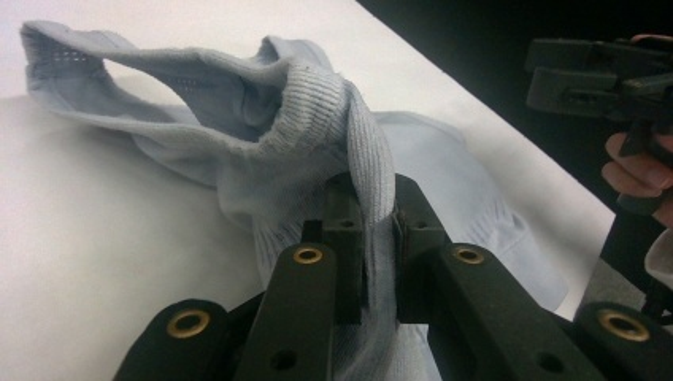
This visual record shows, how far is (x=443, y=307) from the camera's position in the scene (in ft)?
0.225

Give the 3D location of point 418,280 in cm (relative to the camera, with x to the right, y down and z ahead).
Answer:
(1.9, 2.1, 8.1)

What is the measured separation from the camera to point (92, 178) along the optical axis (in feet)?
0.653

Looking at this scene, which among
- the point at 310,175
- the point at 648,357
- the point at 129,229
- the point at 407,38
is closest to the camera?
the point at 648,357

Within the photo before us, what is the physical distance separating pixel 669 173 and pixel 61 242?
0.367 meters

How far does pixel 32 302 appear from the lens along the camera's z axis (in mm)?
155

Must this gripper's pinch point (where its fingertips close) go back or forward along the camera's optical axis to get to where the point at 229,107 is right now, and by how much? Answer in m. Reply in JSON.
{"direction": "forward", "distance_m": 0.054}

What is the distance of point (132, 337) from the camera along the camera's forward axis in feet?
0.523

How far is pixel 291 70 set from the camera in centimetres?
10.0

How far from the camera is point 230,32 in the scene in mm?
334

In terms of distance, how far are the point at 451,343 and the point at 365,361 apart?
31 millimetres

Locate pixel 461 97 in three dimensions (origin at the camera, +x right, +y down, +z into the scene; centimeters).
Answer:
(14.7, -11.0, 40.5)

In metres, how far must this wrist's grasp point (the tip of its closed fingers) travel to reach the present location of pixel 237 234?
0.122

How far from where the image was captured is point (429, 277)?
3.05 inches

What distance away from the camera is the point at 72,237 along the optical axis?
0.580 ft

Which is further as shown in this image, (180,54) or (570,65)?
(570,65)

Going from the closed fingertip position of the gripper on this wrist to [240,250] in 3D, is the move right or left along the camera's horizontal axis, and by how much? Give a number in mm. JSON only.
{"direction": "left", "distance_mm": 67}

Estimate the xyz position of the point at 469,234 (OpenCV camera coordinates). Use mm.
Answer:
(90, 29, 233)

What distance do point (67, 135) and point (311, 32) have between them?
0.264 meters

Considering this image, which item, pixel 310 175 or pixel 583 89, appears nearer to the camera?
pixel 310 175

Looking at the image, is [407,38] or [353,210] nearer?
[353,210]

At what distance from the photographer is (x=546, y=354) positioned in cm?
4.9

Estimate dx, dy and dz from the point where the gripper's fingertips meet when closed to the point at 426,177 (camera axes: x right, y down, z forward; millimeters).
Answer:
(53, -12, 131)

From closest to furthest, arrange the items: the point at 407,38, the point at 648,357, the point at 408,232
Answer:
the point at 648,357, the point at 408,232, the point at 407,38

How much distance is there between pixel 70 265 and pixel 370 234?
0.534ft

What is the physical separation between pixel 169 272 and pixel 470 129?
31.9cm

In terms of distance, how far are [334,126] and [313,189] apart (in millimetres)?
39
